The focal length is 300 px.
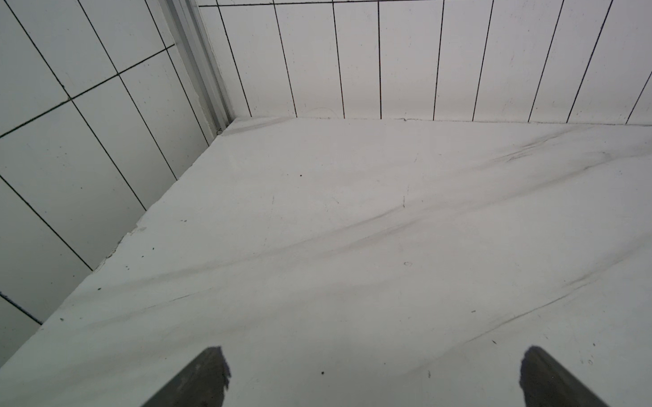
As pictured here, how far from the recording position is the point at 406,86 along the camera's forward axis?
439 mm

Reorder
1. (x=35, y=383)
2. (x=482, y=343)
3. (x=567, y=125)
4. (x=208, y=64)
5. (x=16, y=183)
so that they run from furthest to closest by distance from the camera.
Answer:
(x=208, y=64)
(x=567, y=125)
(x=16, y=183)
(x=35, y=383)
(x=482, y=343)

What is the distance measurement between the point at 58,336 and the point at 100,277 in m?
0.053

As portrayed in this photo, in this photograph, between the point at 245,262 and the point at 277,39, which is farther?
the point at 277,39

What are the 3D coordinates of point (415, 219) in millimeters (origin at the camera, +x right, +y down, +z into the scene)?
(92, 16, 297)

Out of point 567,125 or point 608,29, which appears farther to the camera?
point 567,125

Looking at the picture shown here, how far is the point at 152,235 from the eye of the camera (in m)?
0.333

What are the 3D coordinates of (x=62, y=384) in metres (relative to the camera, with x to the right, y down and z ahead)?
(-0.172, 0.112, 0.228)

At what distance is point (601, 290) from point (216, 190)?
1.287ft

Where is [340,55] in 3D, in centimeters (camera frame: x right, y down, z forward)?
(2.4, -20.4, 43.4)

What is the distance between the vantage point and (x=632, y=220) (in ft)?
0.850

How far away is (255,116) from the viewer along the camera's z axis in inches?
20.67

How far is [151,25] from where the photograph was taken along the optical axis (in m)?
0.411

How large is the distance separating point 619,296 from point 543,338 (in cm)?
7.9

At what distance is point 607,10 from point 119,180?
2.043ft

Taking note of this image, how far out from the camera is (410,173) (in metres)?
0.367

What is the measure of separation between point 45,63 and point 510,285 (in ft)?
1.502

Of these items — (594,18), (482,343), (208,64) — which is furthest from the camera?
(208,64)

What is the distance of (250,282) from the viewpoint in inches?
10.43

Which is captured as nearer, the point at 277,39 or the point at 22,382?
the point at 22,382

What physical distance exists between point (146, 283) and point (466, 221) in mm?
300

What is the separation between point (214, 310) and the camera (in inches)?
9.92

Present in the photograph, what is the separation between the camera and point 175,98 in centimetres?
46.0
